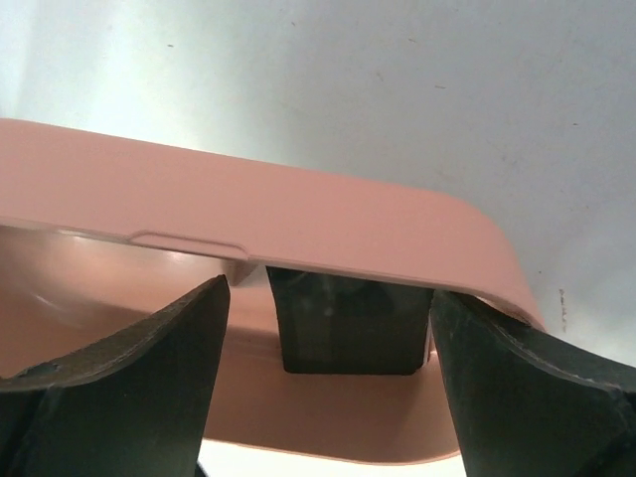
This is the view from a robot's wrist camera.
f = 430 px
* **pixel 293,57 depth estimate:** 18 centimetres.
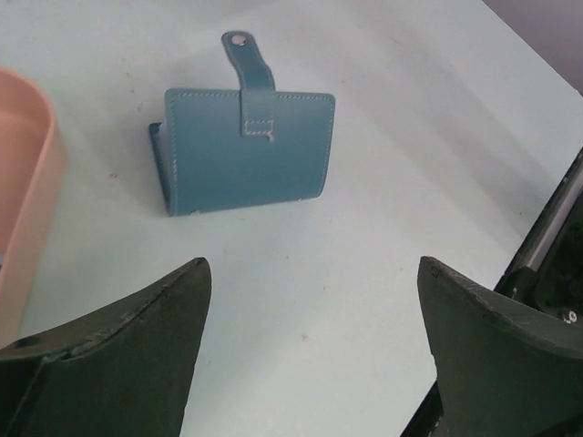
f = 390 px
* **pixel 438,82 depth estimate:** 41 centimetres.
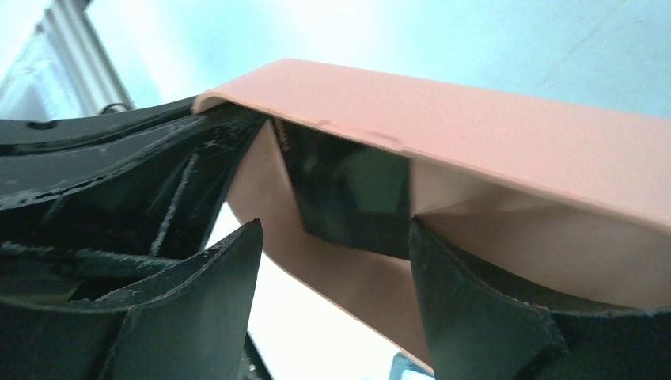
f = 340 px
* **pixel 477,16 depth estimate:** 27 centimetres.
